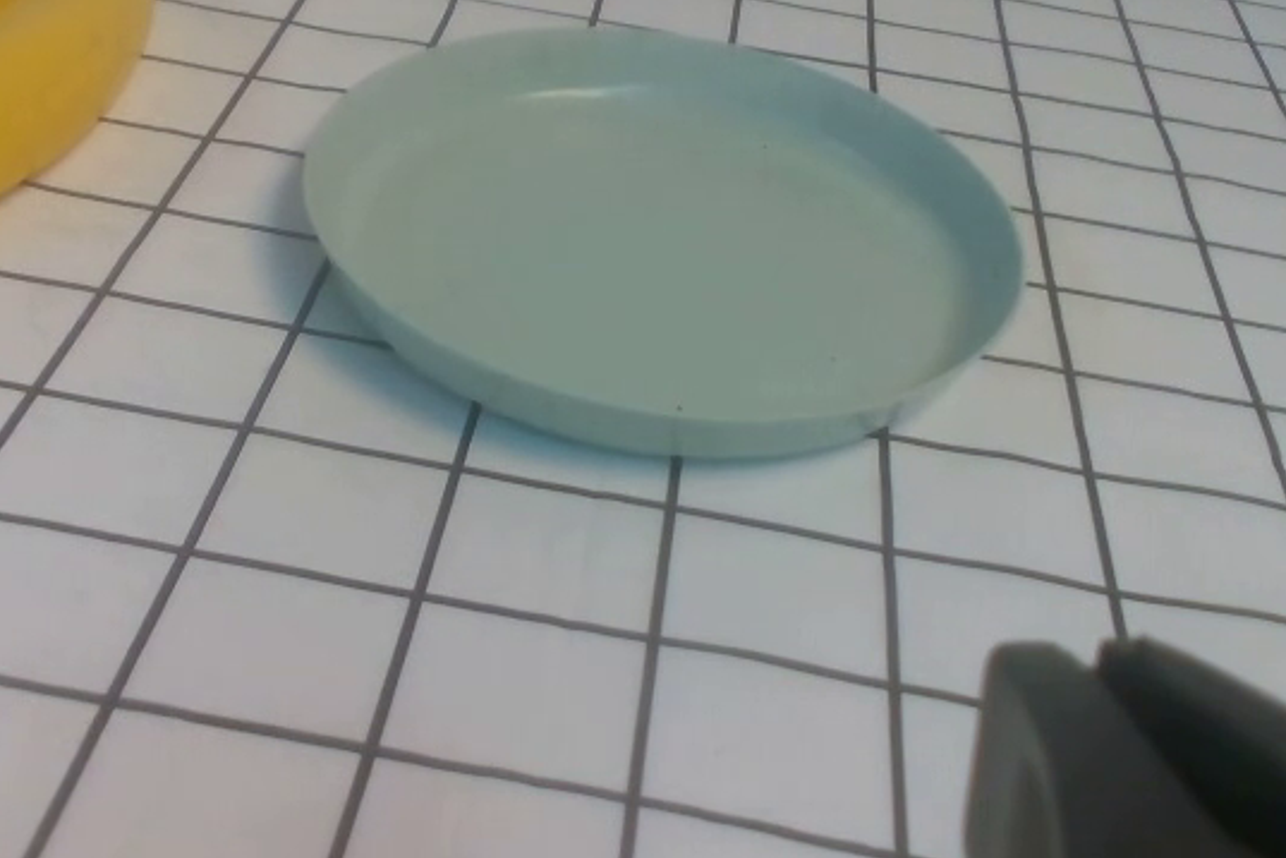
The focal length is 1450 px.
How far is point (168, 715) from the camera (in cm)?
27.8
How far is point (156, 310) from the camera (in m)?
0.370
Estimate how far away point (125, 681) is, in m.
0.283
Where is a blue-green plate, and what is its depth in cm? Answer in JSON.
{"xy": [657, 216], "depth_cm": 41.7}
